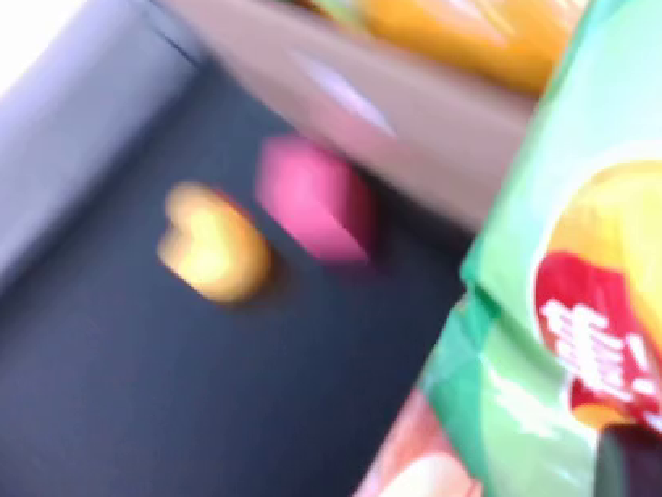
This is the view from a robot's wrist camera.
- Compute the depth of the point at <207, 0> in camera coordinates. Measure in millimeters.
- 456 millimeters.
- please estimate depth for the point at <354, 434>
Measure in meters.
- 0.494 meters.
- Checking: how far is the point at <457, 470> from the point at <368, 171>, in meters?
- 0.418 meters.
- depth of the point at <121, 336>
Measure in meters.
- 0.596 meters.
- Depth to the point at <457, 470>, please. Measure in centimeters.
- 14.9 centimeters.
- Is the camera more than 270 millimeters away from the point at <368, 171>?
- Yes.
